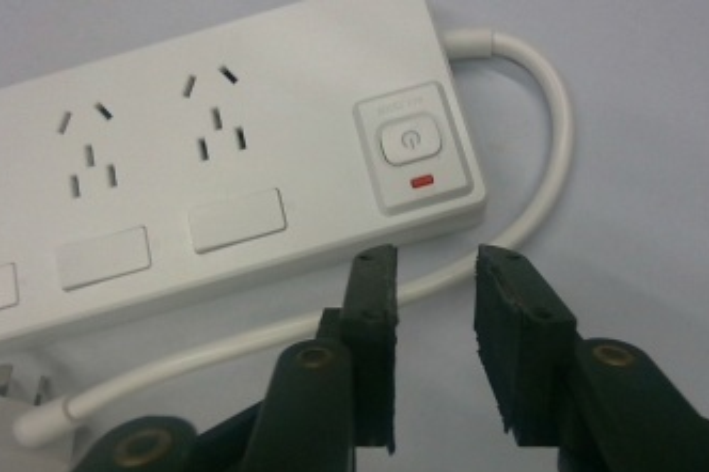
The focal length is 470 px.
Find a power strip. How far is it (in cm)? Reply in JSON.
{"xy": [188, 167], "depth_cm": 15.0}
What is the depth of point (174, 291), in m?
0.144
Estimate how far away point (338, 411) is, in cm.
6.2
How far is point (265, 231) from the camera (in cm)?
14.3
